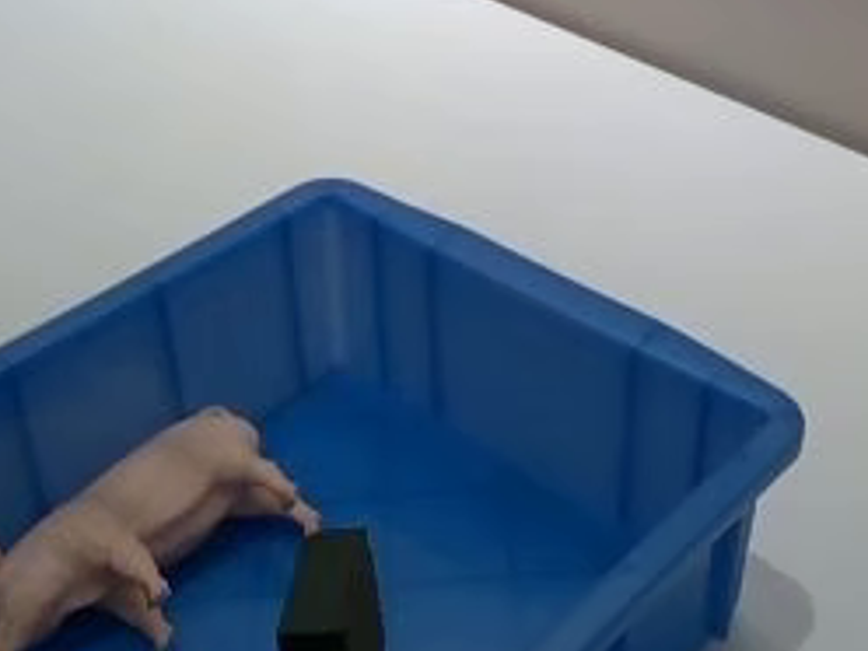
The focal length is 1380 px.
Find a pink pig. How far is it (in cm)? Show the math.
Position in the image: (159, 502)
Endpoints: (91, 489), (170, 633)
Size in pixels = √((170 - 91)² + (633 - 489)²) = 164 px
Physical size ≈ 4.4 cm
Depth = focal length · physical size / size in pixels = 1380 · 4.4 / 164 = 37.0 cm
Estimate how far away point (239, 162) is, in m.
0.570
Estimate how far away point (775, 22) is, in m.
0.614
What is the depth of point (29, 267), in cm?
50.7
